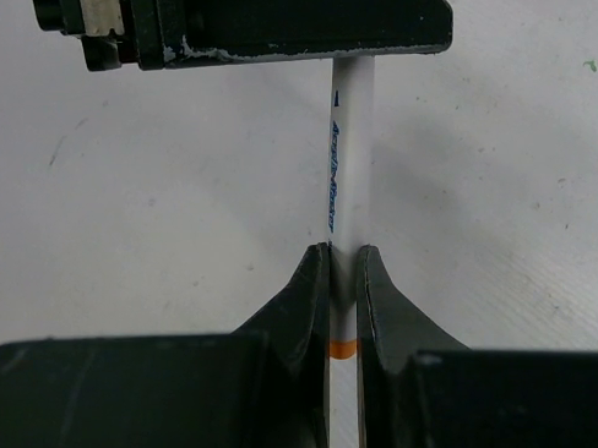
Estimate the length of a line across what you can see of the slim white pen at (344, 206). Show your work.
Actual size ≈ 1.1 cm
Endpoints: (329, 206), (367, 208)
Size in pixels = √((367 − 329)² + (208 − 206)²) = 38 px
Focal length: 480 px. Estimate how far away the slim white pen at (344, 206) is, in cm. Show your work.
Distance = focal length × actual size / size in pixels = 480 × 1.1 / 38 = 13.9 cm
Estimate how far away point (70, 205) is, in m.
0.328
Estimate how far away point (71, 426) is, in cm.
3.0
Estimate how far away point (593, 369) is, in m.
0.033
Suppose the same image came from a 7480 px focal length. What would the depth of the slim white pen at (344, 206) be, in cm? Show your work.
Distance = focal length × actual size / size in pixels = 7480 × 1.1 / 38 = 216.5 cm
